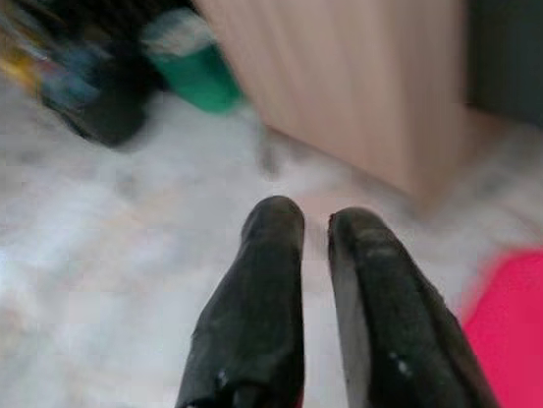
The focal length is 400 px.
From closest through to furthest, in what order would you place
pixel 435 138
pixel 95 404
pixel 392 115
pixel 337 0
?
pixel 337 0
pixel 392 115
pixel 435 138
pixel 95 404

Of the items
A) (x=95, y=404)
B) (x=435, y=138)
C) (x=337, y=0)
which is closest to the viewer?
(x=337, y=0)

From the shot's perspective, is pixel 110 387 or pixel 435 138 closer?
pixel 435 138

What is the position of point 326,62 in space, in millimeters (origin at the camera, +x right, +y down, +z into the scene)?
(99, -255, 710)

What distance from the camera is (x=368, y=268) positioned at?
2.62 inches

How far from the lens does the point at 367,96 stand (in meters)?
0.694

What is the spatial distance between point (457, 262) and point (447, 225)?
3.67 inches

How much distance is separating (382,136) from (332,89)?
13.3cm

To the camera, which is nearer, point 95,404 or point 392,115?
point 392,115

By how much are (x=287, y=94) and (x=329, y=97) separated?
14.6cm

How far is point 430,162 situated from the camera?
0.836 m

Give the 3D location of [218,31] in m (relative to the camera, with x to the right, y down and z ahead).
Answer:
(-0.124, -0.403, 0.934)

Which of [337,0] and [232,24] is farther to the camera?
[232,24]

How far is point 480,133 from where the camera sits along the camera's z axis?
916 millimetres

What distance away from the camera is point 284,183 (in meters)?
1.140

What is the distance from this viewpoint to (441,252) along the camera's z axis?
845 millimetres

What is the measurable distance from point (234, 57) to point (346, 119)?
1.143ft

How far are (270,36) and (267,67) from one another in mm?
99

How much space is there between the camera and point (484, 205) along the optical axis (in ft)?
2.844

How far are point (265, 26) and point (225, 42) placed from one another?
20.7cm

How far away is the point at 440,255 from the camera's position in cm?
84.2

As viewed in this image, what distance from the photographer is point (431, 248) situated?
857mm

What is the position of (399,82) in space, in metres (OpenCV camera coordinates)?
(0.215, -0.205, 0.656)
